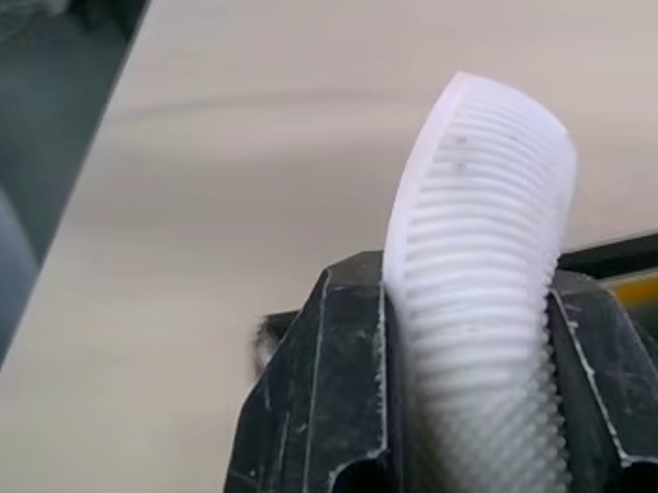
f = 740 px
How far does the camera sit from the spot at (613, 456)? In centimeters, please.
~6.0 cm
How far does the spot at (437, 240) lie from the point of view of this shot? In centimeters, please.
~7.9 cm
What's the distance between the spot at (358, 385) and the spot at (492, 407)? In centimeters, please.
~1.6 cm
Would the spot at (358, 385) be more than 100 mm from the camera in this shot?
no
